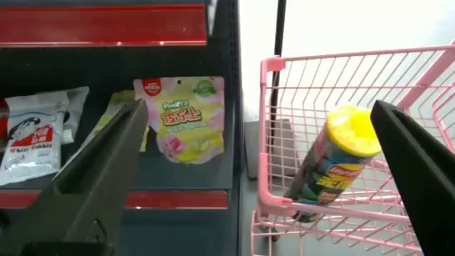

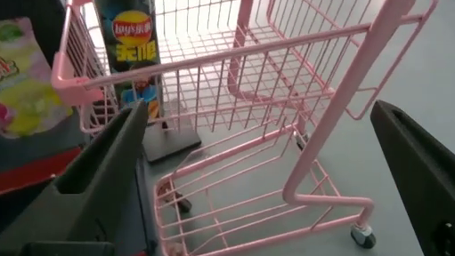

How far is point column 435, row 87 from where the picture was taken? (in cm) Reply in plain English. About 144.6 centimeters.
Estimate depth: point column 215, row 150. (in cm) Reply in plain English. Looks like 119.5 centimeters.
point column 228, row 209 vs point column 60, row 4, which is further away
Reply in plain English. Point column 228, row 209 sits farther back.
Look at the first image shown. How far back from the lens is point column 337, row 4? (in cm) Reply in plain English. The camera is 212.6 centimeters from point column 337, row 4.
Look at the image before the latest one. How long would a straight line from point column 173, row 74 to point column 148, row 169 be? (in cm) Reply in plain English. It comes to 24.4 centimeters.
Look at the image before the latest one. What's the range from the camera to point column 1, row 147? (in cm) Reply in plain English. Somewhere near 67.4 centimeters.
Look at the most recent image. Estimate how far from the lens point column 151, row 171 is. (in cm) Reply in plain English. The depth is 113.3 centimeters.
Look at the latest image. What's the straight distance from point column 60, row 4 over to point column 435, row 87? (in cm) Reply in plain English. Around 165.0 centimeters, point to point.
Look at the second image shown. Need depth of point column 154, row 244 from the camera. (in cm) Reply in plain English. 85.9 centimeters or so.
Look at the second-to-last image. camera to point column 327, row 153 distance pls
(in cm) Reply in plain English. Close to 33.2 centimeters.
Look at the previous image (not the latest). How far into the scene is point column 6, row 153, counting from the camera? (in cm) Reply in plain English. I'd estimate 65.2 centimeters.
